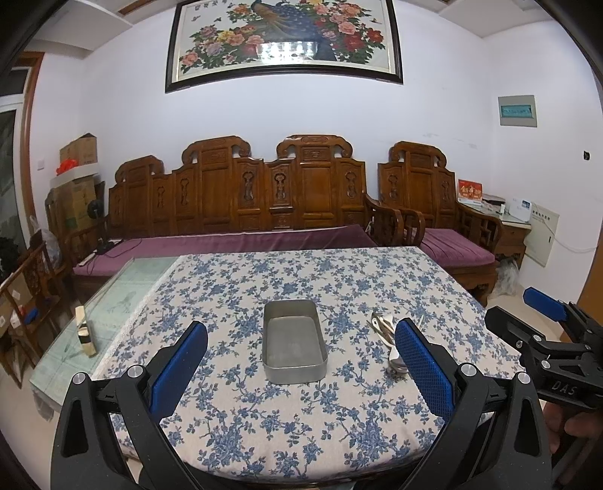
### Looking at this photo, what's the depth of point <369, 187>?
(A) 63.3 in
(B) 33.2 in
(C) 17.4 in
A

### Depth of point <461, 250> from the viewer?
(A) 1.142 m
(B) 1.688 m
A

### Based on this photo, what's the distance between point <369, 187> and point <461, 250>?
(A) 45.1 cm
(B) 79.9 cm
B

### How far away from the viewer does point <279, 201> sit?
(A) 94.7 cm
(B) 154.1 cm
B

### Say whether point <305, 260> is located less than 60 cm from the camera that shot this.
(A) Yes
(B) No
B

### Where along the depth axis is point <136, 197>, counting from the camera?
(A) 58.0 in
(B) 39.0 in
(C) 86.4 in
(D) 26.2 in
A

